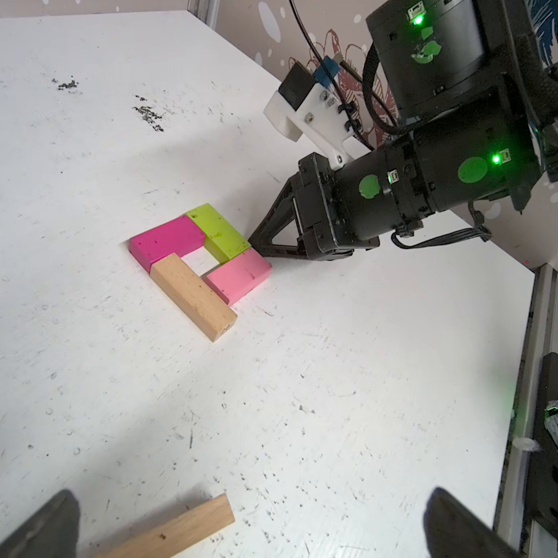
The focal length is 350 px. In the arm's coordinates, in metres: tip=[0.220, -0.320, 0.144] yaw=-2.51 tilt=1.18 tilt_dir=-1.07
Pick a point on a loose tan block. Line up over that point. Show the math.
Loose tan block: at (157, 546)
Spot straight below the gripper: (181, 553)
Error right in the picture ≈ -0.012 m
Error up in the picture ≈ 0.002 m
Picture right, in the arm's axes = (cos(yaw), sin(yaw)) = (cos(-2.51), sin(-2.51)) = (-0.807, -0.590)
Picture up, in the arm's axes = (-sin(yaw), cos(yaw)) = (0.590, -0.807)
Move = error right × picture right + error up × picture up = -0.012 × (-0.807, -0.590) + 0.002 × (0.590, -0.807) = (0.011, 0.005) m
Target = tip + move = (0.220, -0.320) + (0.011, 0.005) = (0.231, -0.315) m
Distance to move = √(0.011² + 0.005²) = 0.012 m
Lined up already (within 0.02 m)? 0.012 < 0.02, so yes
